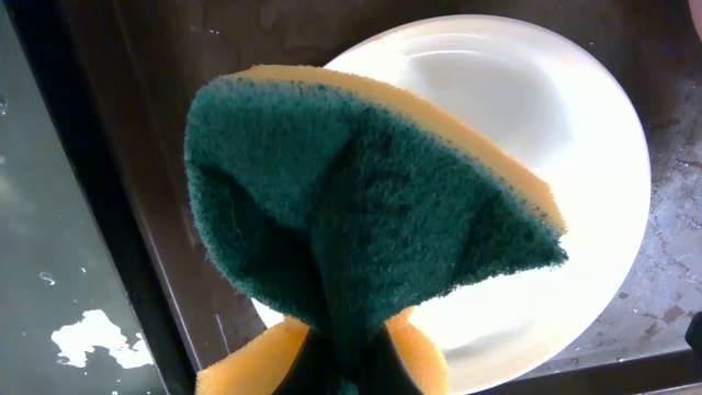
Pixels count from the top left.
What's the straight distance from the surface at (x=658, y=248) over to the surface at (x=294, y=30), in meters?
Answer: It comes to 0.224 m.
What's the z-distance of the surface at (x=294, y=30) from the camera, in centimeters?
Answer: The surface at (x=294, y=30) sits about 14.7 cm away.
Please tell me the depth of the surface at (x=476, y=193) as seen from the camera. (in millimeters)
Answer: 65 mm or so.
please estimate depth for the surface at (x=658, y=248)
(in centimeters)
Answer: 19.7 cm, roughly.
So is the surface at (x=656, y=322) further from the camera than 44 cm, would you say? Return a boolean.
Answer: False
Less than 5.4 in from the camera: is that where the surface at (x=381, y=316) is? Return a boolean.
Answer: True
